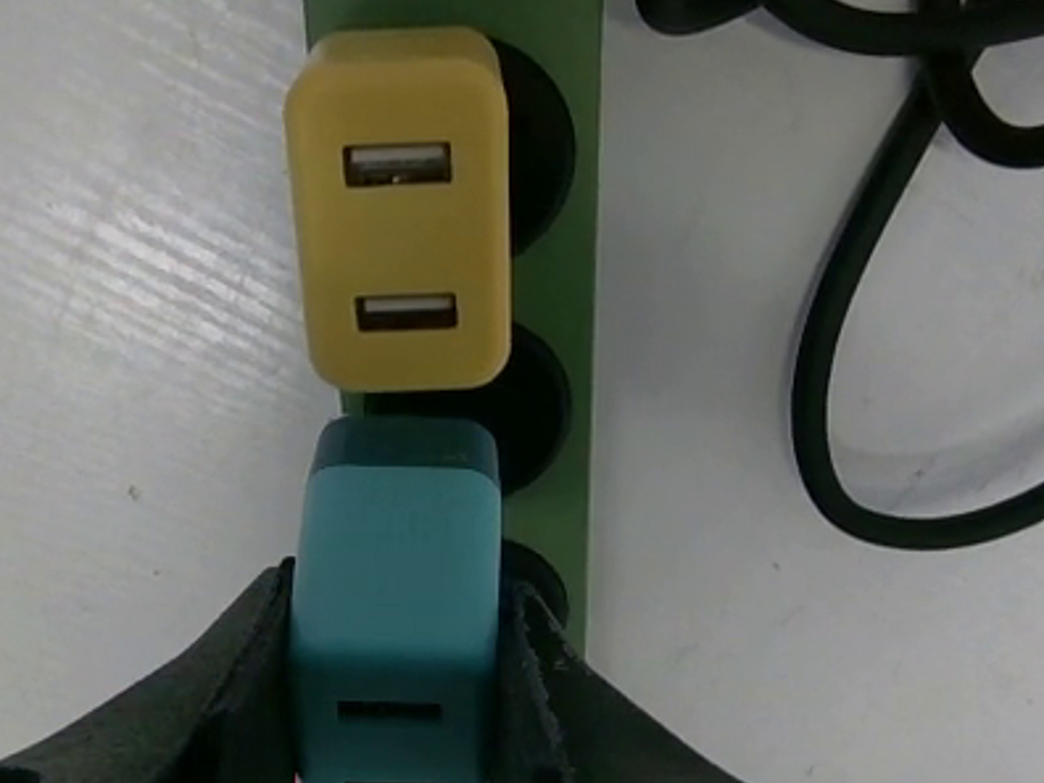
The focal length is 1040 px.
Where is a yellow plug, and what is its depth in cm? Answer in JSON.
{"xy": [394, 112], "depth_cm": 11.6}
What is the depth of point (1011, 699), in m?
0.263
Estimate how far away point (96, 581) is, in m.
0.233
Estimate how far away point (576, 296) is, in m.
0.179
